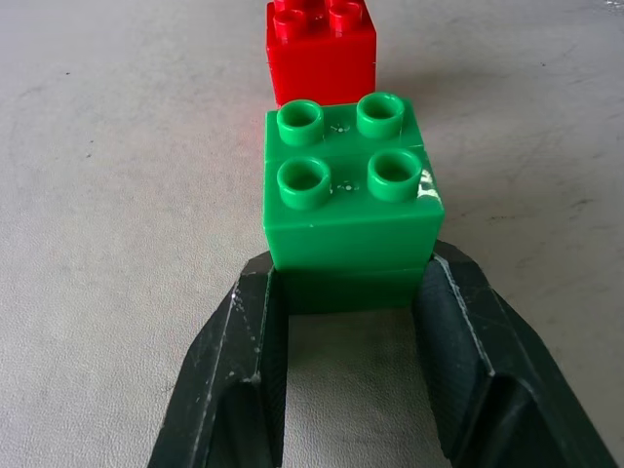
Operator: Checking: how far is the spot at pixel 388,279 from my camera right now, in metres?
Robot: 0.086m
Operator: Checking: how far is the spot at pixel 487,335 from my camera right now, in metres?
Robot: 0.061m
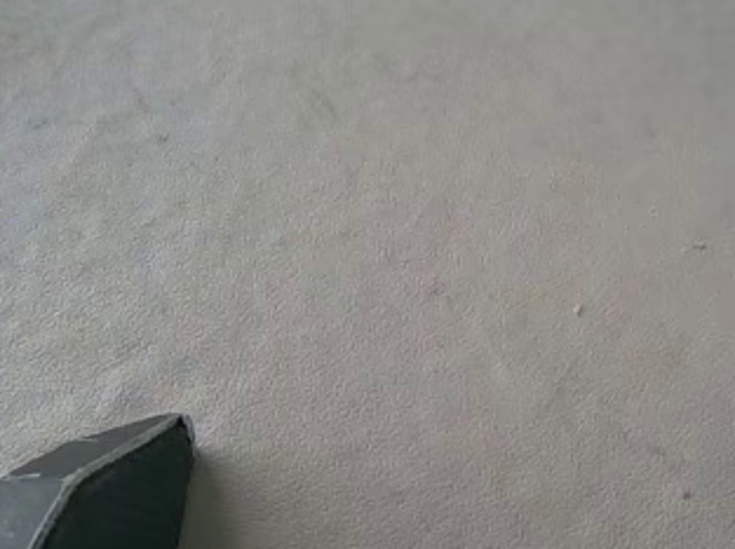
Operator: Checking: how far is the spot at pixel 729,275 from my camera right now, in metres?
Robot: 0.121m
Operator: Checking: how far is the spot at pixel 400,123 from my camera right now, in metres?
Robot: 0.136m
